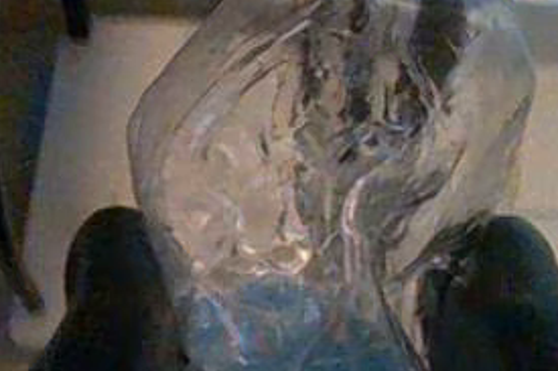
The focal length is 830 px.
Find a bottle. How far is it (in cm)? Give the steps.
Location: (327, 136)
Edges: (144, 209), (459, 242)
Span in pixels = √((459 − 144)² + (242 − 209)²) = 317 px
Physical span ≈ 3.4 cm
Depth = focal length × physical span ÷ span in pixels = 830 × 3.4 ÷ 317 = 8.9 cm
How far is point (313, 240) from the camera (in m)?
0.08
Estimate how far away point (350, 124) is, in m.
0.08
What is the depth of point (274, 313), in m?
0.08
